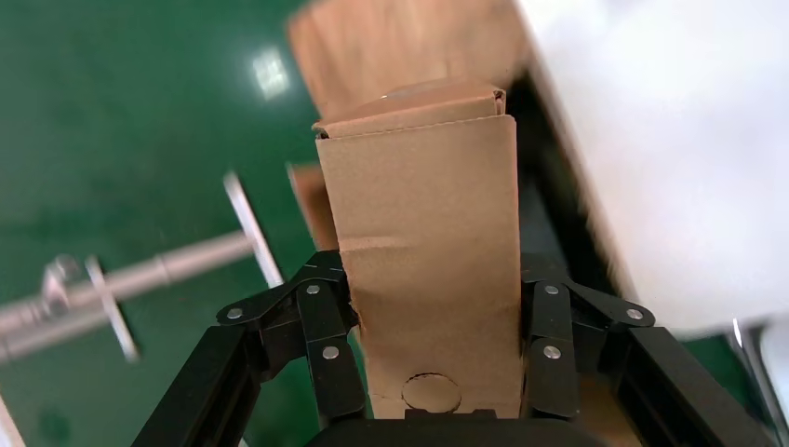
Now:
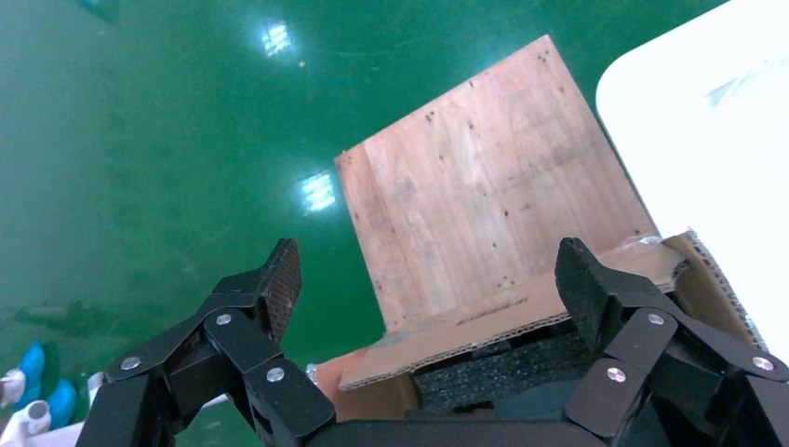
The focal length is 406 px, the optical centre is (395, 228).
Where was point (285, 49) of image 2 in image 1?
out of view
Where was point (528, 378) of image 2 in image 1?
hidden
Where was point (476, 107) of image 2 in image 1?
out of view
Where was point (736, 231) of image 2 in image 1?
[594, 53]
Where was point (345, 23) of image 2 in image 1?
out of view
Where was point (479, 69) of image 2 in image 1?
out of view
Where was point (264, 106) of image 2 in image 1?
out of view
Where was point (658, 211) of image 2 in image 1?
[541, 43]
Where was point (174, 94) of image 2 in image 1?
out of view
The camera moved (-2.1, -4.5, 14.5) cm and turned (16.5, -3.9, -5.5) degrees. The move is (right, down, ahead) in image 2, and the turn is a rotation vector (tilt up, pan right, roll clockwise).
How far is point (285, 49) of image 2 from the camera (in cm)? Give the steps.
Same point in image 1: out of view, so can't triangulate
Depth: about 54.2 cm
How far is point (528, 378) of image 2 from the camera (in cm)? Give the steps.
Same point in image 1: hidden, so can't triangulate
Depth: about 34.0 cm
